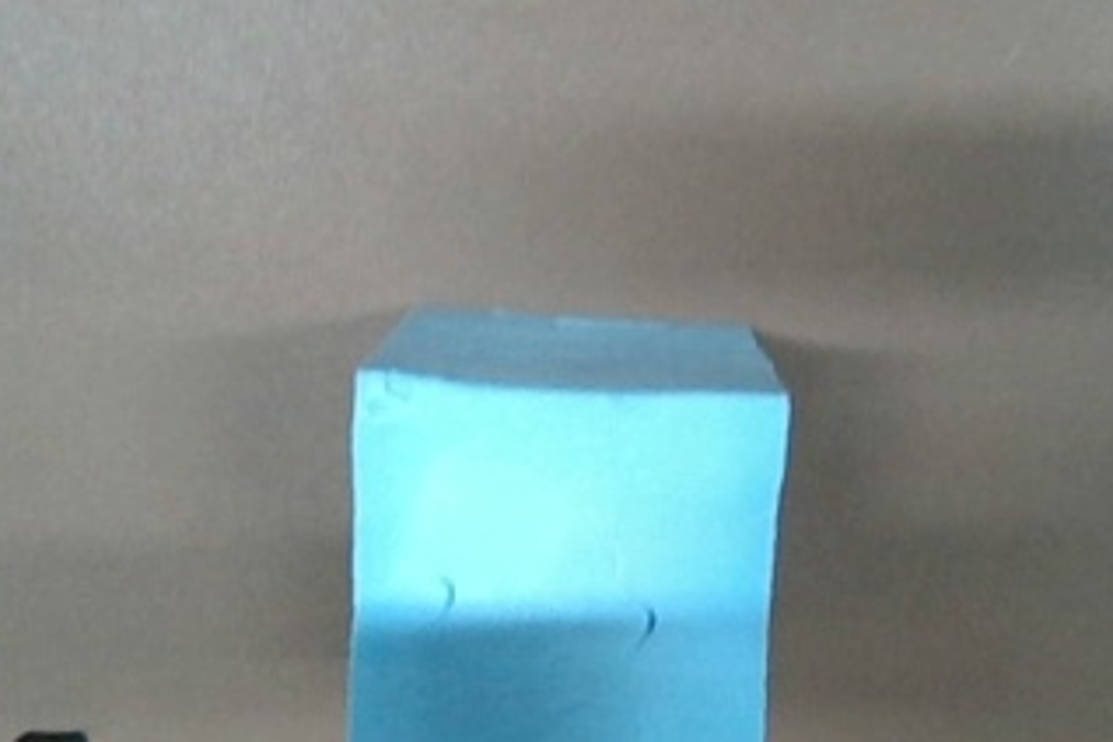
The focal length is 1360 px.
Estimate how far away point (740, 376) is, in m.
0.199
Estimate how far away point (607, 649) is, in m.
0.189
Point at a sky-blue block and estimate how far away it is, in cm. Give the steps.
Pixel: (572, 481)
Edges: (356, 532), (772, 559)
Span in pixels = √((772 − 356)² + (559 − 532)²) = 417 px
Actual span ≈ 5.7 cm
Distance = focal length × actual span / span in pixels = 1360 × 5.7 / 417 = 18.6 cm
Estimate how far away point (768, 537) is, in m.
0.188
